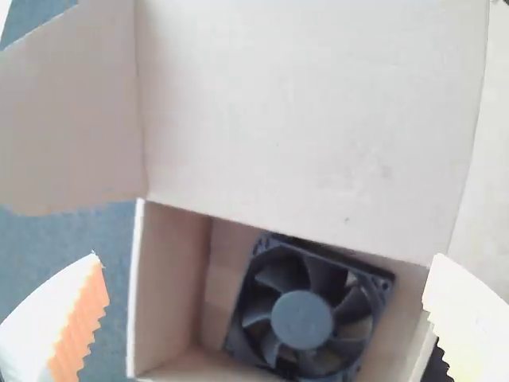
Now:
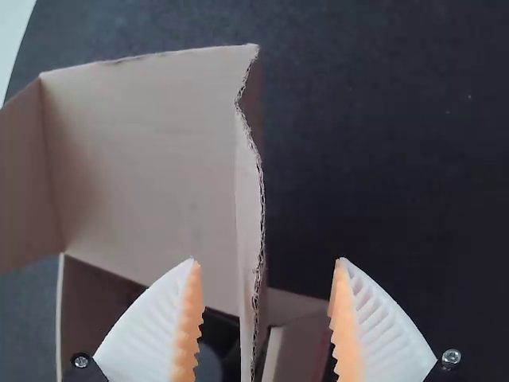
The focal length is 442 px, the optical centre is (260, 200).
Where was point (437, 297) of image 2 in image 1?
out of view
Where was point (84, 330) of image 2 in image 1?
[160, 292]
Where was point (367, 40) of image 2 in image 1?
out of view
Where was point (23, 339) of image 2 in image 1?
hidden
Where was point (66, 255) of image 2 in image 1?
[148, 202]
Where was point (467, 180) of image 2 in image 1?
out of view
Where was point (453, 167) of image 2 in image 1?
out of view
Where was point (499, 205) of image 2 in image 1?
out of view
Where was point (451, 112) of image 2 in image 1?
out of view
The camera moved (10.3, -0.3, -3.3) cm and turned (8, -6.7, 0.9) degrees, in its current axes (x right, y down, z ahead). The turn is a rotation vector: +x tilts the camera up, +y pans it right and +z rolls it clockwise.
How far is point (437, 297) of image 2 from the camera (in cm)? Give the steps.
In image 1: out of view, so can't triangulate
Depth by eye ≈ 24.6 cm
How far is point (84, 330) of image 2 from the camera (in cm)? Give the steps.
In image 1: (160, 292)
Lens distortion: too large to triangulate
Depth by eye ≈ 29.7 cm
